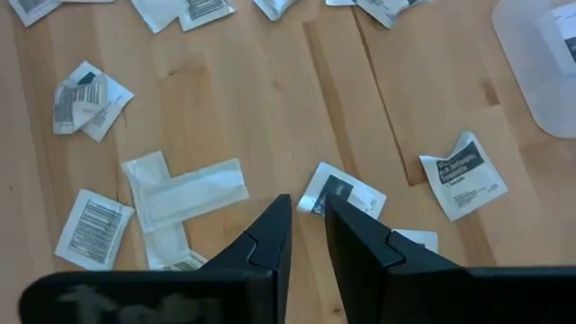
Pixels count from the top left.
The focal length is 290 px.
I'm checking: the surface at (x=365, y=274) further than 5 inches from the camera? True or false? false
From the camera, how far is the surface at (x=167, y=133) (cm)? I'd say 24.4 centimeters.
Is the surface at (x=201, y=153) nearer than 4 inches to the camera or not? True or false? false
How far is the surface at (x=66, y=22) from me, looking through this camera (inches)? I'd estimate 10.4 inches.
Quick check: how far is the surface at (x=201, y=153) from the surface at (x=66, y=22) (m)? Close to 0.179 meters.
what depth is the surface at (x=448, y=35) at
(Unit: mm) Roughly 238 millimeters.
